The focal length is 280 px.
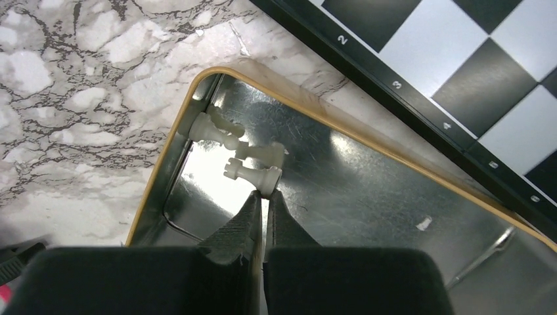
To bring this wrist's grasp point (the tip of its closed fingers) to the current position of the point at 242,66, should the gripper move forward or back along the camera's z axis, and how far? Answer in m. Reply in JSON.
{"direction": "back", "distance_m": 0.038}

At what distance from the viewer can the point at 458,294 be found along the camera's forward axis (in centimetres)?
18.6

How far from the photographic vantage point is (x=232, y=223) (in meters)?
0.10

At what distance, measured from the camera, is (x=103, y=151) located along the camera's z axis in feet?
0.54

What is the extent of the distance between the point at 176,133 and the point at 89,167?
0.10 meters

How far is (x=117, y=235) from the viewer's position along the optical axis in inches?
7.49

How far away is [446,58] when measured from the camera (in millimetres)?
120

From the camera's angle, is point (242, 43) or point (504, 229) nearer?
point (242, 43)

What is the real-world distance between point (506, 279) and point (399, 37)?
172 mm

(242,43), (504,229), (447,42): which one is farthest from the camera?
(504,229)

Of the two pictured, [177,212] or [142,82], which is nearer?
[142,82]

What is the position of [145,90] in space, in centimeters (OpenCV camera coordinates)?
(-7.2, -3.7, 15.0)

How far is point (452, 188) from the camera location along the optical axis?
110 millimetres

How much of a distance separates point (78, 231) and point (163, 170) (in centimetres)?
11.6

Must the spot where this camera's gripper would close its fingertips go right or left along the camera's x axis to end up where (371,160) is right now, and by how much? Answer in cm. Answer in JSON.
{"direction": "right", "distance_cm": 5.6}

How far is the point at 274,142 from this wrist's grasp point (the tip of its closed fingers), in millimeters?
29

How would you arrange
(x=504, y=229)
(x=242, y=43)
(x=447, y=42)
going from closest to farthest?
(x=447, y=42)
(x=242, y=43)
(x=504, y=229)

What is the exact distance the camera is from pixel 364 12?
11.5 cm

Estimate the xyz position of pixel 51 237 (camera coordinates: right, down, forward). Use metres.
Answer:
(-0.158, 0.053, 0.194)

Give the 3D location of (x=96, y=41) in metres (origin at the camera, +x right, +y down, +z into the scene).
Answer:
(-0.093, -0.060, 0.141)

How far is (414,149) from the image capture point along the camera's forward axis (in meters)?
0.15

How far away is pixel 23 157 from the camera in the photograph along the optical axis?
0.558 ft

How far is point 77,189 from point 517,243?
10.72 inches

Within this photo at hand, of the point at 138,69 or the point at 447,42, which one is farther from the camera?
the point at 138,69

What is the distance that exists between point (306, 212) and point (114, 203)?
0.12 m

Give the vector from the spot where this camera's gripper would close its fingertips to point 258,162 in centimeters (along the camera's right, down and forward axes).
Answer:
(-0.5, -1.8, 0.2)
